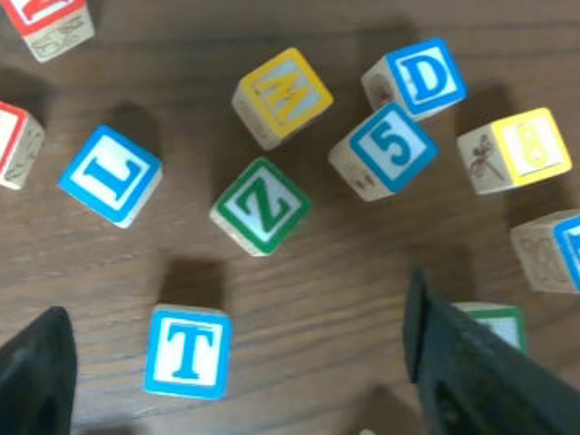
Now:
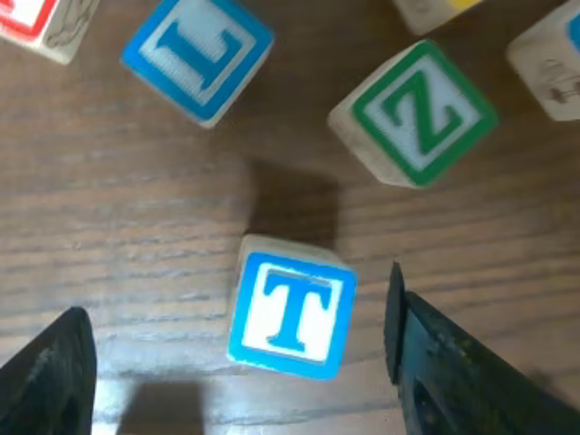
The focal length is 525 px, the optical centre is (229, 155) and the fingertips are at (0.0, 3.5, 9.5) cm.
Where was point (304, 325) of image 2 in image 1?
[197, 360]
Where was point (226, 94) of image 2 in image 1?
[132, 202]
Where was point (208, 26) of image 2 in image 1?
[117, 158]
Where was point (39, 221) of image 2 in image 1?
out of view
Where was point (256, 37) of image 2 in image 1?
[150, 163]
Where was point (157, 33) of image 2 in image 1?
[82, 165]
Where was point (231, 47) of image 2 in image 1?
[133, 171]
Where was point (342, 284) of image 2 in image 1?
[221, 327]
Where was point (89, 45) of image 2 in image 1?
[34, 176]
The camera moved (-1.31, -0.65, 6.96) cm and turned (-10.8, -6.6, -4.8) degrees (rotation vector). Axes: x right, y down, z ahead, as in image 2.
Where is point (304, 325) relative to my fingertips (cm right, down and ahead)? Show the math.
Same point in image 1: (197, 360)
Lens distortion: small
With the camera's turn undone = (197, 360) rotated by (10.8, 6.6, 4.8) degrees = (246, 252)
Shift in y = 252 - 325 = -73 px
Pixels from centre = 252 - 155 = 97 px
Depth = (focal length · move down - pixels from centre · move ahead) / shift = (525 · (-0.65) - 97 · 6.96) / (-73) = (-341.25 - 675.12) / (-73) = -1016.37 / (-73) = 13.9 cm
Right of the camera = (x - centre x) · depth / focal length = (304 - 229) · 13.9 / 525 = 2.0 cm
Down from the camera = (y - centre y) · depth / focal length = (325 - 155) · 13.9 / 525 = 4.5 cm
Offset = (right, down, depth) - fingertips = (2.0, 4.5, 13.9) - (0.0, 3.5, 9.5) = (2.0, 1.0, 4.4) cm
Is that point where the fingertips would close? no
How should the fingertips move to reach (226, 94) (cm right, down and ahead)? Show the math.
Same point in image 1: (132, 202)
Lens distortion: small
With the camera's turn undone = (132, 202) rotated by (10.8, 6.6, 4.8) degrees = (194, 97)
Shift in x = 194 - 226 = -32 px
Pixels from centre = 194 - 229 = -35 px
Depth = (focal length · move right - pixels from centre · move ahead) / shift = (525 · (-1.31) - (-35) · 6.96) / (-32) = (-687.75 - (-243.6)) / (-32) = -444.15 / (-32) = 13.9 cm
Right of the camera = (x - centre x) · depth / focal length = (226 - 229) · 13.9 / 525 = -0.1 cm
Down from the camera = (y - centre y) · depth / focal length = (94 - 155) · 13.9 / 525 = -1.6 cm
Offset = (right, down, depth) - fingertips = (-0.1, -1.6, 13.9) - (0.0, 3.5, 9.5) = (-0.1, -5.1, 4.4) cm
Is that point where the fingertips would close? no
